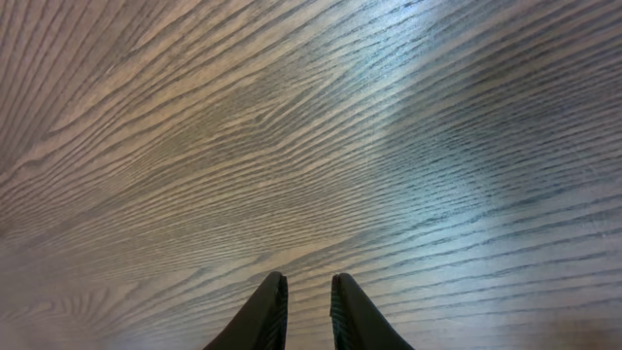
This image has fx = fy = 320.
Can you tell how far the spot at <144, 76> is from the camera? 201 mm
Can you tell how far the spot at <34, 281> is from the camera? 451 mm
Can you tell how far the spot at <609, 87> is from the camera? 119 mm
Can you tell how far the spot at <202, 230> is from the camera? 250 mm
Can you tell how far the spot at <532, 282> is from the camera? 166 mm
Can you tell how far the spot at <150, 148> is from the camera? 230 mm
